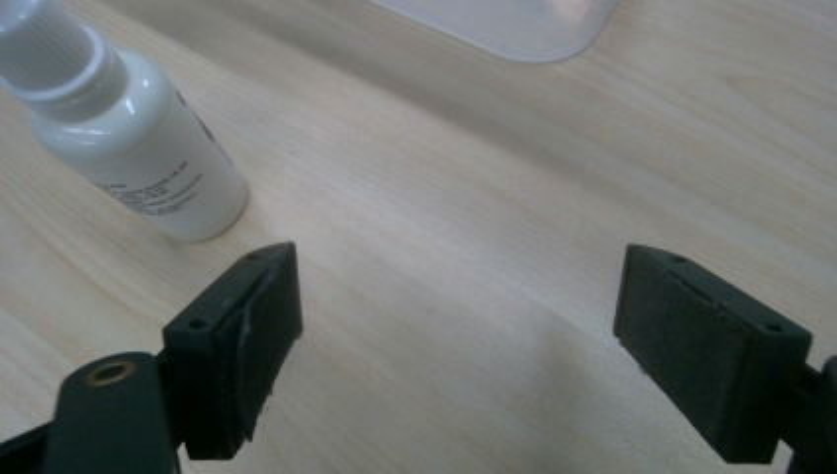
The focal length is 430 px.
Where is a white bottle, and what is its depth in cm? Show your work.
Location: (149, 139)
Endpoints: (76, 169), (153, 61)
Size in pixels = √((153 - 76)² + (169 - 61)²) = 133 px
Real size ≈ 3.0 cm
Depth = focal length · real size / size in pixels = 430 · 3.0 / 133 = 9.7 cm
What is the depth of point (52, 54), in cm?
7.9
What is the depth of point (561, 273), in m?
0.129
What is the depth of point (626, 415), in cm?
11.3
